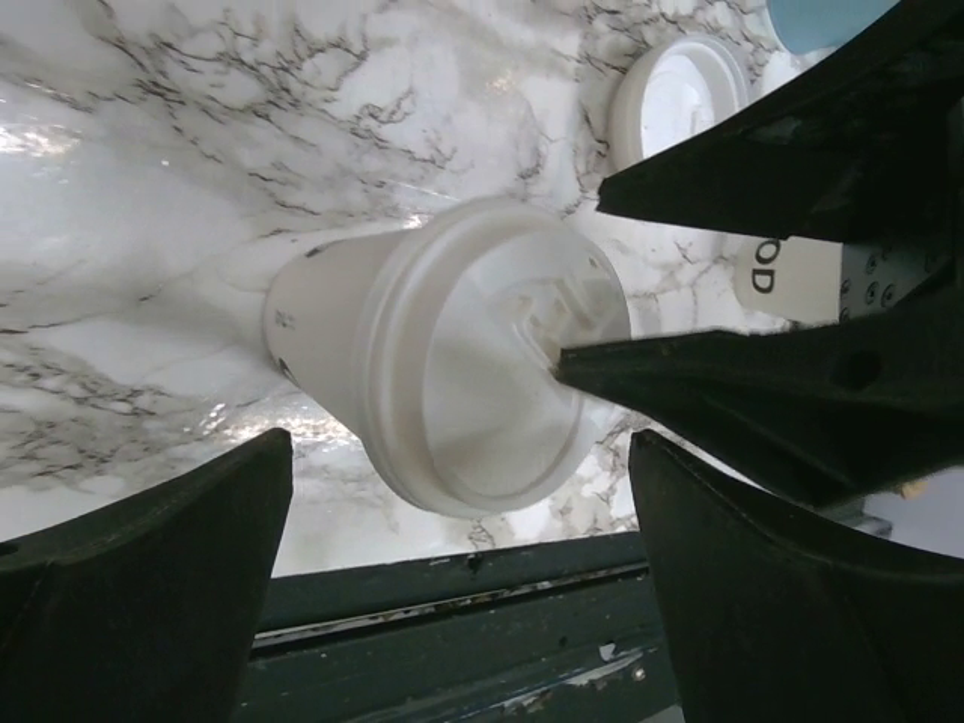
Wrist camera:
Input: How far must I push the gripper forward so the fingertips line up with the white lid located at column 684, row 86, in cm? A rough figure will do.
Output: 25 centimeters
Input: Left of the end effector or right of it, where's the light blue cup?
Output: right
Input: How much more forward travel do the fingers need to be level with the light blue cup, in cm? A rough figure will do.
Output: 36 centimeters
Input: So is the white lid located at column 684, row 86 left of the fingers, or right of them?
Output: right
